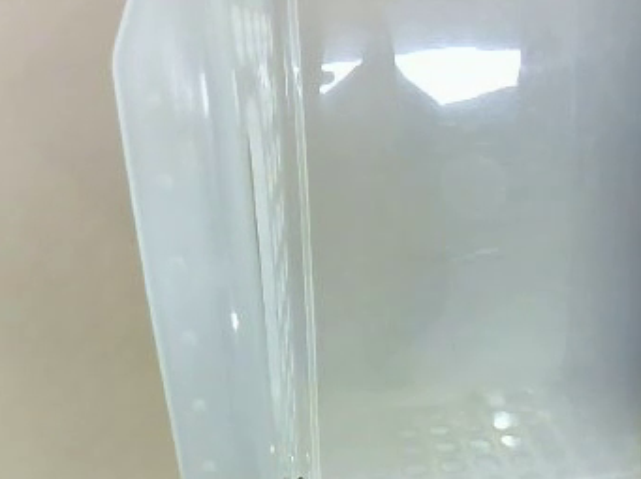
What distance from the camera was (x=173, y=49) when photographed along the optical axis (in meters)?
0.078

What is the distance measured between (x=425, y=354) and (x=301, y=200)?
60 mm

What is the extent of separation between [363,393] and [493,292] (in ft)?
0.169

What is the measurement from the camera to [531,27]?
0.166 meters

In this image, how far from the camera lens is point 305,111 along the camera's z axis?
0.585 ft

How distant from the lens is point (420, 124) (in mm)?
176

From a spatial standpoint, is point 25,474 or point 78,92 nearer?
point 78,92

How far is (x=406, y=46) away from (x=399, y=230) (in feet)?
0.164

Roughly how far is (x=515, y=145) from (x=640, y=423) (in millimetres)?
108

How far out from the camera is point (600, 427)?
0.209 meters

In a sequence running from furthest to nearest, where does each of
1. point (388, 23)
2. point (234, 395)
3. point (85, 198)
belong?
point (85, 198) > point (388, 23) > point (234, 395)

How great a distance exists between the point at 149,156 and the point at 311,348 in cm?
13.3

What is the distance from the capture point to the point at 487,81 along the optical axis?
0.560ft

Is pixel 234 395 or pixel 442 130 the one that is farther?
pixel 442 130

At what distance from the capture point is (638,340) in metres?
0.197

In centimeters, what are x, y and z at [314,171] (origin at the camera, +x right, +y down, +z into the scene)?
(-0.1, -1.8, 18.4)

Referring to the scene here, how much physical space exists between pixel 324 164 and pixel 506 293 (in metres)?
0.064

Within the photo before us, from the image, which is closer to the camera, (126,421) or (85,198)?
(85,198)

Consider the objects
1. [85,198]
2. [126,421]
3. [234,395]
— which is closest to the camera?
[234,395]

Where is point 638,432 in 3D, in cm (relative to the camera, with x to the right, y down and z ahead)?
(11.1, 6.3, 21.1)

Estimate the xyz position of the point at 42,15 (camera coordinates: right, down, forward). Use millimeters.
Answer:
(-77, -66, 176)

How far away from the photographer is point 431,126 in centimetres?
17.6

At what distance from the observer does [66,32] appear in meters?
0.177
